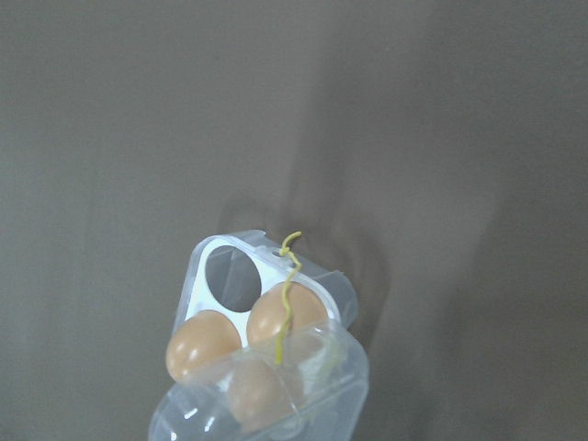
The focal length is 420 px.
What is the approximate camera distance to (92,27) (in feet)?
1.08

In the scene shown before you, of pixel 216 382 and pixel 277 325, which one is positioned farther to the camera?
pixel 277 325

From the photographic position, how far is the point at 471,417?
8.95 inches

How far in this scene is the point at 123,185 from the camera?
1.106 feet

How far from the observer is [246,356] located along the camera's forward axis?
0.18 meters

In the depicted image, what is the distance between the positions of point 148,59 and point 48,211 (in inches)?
7.33

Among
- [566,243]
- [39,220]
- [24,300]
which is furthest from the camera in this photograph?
[24,300]

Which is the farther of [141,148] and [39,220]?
[39,220]

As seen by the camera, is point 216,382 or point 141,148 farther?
point 141,148

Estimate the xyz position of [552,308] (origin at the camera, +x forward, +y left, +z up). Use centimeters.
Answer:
(20.1, -12.2, -4.2)

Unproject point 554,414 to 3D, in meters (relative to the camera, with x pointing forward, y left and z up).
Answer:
(0.207, -0.127, -0.096)

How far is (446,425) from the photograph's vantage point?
23.5cm

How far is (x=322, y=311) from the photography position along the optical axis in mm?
220

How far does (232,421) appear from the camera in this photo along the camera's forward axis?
15.5 cm

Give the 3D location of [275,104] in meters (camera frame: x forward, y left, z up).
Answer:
(0.259, 0.012, 0.070)

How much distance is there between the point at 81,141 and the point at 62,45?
0.262ft

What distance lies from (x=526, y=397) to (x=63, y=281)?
38.1 centimetres

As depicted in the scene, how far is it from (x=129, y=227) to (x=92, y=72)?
4.98 inches

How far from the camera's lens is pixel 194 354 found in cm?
24.8

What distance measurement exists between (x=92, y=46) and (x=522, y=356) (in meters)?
0.36

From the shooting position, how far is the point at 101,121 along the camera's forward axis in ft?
1.11

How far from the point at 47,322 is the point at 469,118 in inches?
16.62

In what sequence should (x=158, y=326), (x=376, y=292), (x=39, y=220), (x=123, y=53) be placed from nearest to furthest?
(x=376, y=292)
(x=123, y=53)
(x=158, y=326)
(x=39, y=220)
